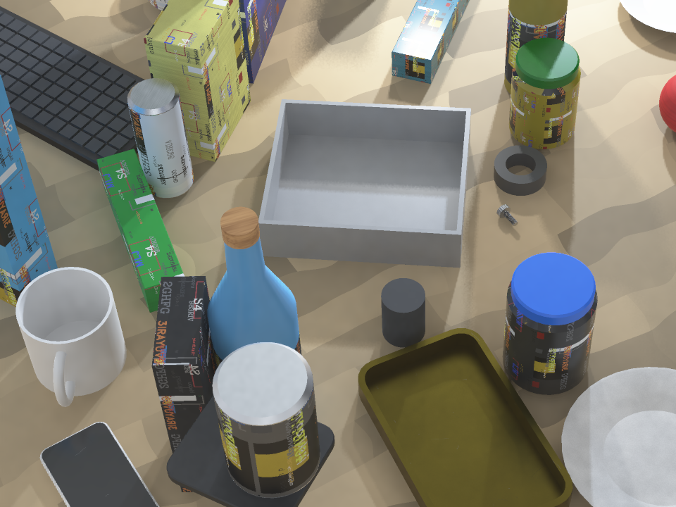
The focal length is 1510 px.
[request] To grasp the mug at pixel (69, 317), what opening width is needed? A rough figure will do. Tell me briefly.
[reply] Approximately 0.1 m.
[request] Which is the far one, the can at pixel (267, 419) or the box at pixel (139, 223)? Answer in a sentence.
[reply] The box is further.
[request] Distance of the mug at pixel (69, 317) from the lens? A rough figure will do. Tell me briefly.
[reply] 1.5 m, roughly.
